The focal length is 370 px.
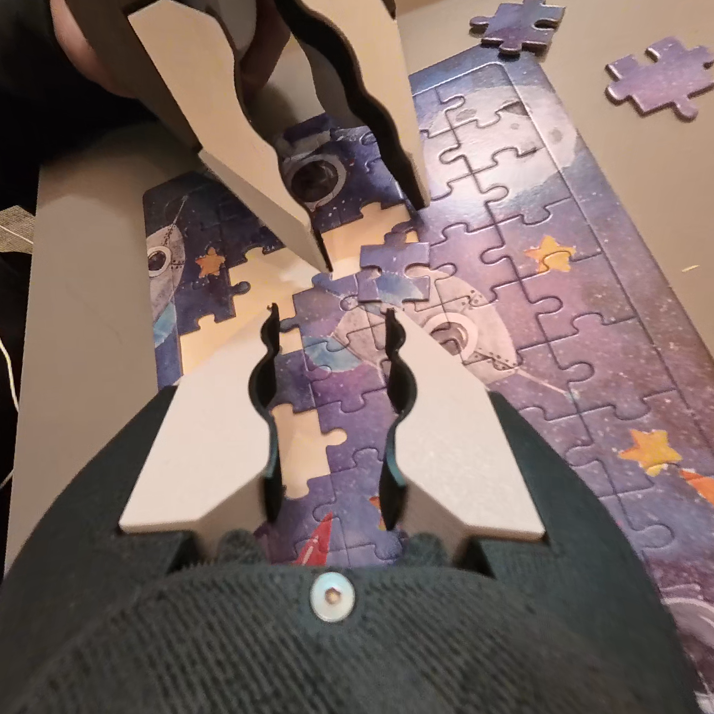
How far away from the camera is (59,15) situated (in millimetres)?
145

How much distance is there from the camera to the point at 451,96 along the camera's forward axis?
6.91 inches

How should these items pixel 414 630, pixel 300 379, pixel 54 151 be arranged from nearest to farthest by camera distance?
pixel 414 630 < pixel 300 379 < pixel 54 151

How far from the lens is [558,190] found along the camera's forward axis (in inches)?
6.10

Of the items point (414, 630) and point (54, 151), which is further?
point (54, 151)

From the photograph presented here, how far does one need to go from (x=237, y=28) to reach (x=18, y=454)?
22.8 centimetres

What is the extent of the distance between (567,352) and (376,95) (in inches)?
4.59

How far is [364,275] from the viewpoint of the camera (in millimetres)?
164

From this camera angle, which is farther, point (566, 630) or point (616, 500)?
point (616, 500)

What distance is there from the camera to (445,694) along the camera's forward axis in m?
0.044

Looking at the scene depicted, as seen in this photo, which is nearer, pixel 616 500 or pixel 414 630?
pixel 414 630

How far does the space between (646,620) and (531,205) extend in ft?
0.477

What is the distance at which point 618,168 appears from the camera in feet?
0.498

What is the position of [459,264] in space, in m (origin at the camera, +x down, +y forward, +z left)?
(-0.040, 0.156, -0.042)

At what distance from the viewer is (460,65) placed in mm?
178

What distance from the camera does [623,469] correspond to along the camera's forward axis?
0.129 m

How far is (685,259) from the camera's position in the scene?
0.140 metres

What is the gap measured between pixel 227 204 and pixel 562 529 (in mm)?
198

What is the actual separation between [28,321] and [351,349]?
0.199 m

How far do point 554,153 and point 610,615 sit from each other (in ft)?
0.551

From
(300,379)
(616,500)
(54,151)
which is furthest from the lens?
(54,151)

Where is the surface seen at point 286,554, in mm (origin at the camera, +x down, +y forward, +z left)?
(76, 144, 28)

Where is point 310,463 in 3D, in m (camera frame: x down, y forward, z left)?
(0.043, 0.151, 0.020)
